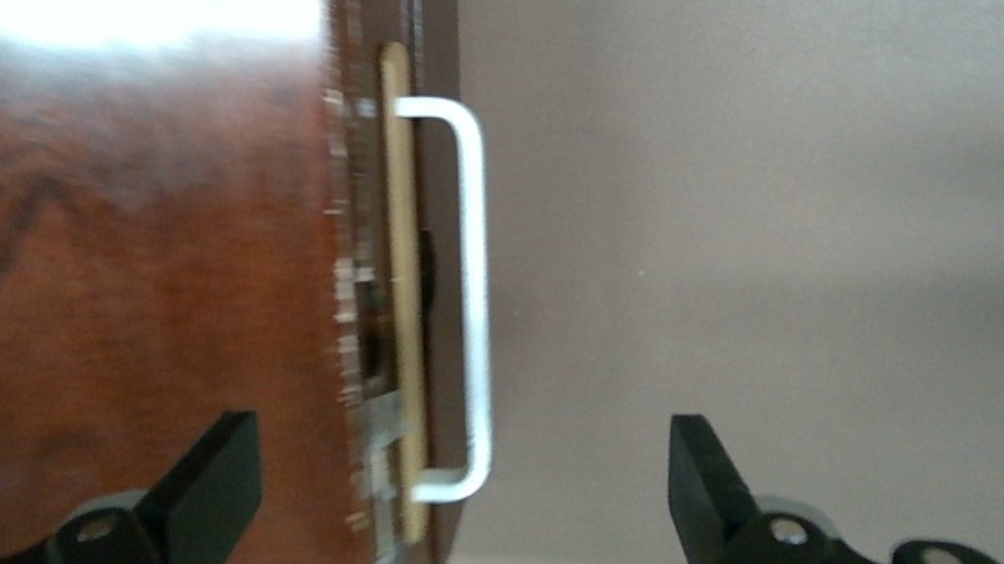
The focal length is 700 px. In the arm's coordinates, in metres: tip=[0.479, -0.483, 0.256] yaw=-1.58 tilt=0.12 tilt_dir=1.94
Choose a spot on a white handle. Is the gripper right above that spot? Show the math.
White handle: pixel (440, 487)
Going straight down, the gripper lands at: (539, 235)
Error right in the image ≈ -0.029 m
Error up in the image ≈ -0.071 m
Image right, in the arm's axes = (cos(yaw), sin(yaw)) = (cos(-1.58), sin(-1.58)) = (-0.009, -1.000)
Image up, in the arm's axes = (-sin(yaw), cos(yaw)) = (1.000, -0.009)
Move = error right · image right + error up · image up = -0.029 · (-0.009, -1.000) + (-0.071) · (1.000, -0.009) = (-0.071, 0.030) m
Target = tip + move = (0.479, -0.483) + (-0.071, 0.030) = (0.408, -0.453) m
Distance to move = √((-0.071)² + 0.030²) = 0.077 m
Lined up (within 0.02 m)? 0.077 ≥ 0.02, so no
